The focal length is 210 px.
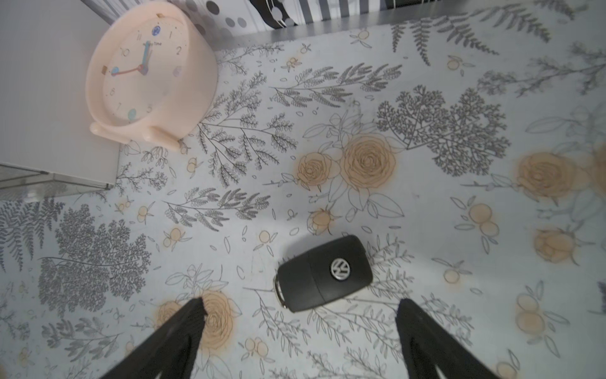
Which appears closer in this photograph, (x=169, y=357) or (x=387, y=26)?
(x=169, y=357)

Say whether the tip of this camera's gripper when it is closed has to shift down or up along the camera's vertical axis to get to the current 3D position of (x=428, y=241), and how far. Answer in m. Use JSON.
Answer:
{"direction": "up", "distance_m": 0.018}

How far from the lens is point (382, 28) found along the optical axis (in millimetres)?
179

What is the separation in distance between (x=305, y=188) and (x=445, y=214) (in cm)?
9.9

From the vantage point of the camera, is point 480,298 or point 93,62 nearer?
point 480,298

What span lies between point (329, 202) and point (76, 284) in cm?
27.5

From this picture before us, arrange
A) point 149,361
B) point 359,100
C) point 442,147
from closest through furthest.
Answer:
point 149,361, point 442,147, point 359,100

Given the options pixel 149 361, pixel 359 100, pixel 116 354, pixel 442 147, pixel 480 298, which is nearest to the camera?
pixel 149 361

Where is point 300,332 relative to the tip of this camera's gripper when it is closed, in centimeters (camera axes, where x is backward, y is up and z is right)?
(-5.9, -4.6, 0.0)

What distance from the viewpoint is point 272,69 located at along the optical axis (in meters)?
0.201

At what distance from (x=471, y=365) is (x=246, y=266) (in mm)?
146

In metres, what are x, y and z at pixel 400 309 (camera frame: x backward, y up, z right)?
(-0.094, -0.050, 0.044)

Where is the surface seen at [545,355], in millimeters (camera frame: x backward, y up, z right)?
(-118, -86, 137)

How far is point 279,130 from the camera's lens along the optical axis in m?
0.188

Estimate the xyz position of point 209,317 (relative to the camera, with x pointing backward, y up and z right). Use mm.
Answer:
(-175, -98, -74)

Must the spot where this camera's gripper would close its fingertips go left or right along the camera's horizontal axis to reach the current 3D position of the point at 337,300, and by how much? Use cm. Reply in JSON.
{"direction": "right", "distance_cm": 2.6}

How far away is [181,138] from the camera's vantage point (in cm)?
21.1

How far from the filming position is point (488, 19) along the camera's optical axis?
0.157 m

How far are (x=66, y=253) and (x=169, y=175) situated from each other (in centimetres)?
15.0

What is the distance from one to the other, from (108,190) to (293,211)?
20.9 centimetres

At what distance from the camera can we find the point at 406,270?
0.470ft

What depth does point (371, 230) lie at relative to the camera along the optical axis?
15.3cm

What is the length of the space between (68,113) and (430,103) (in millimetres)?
312

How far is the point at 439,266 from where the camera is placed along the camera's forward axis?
0.455 ft

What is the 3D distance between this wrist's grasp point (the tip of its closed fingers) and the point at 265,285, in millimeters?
79

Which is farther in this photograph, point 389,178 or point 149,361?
point 389,178

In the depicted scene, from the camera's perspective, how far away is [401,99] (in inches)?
6.46
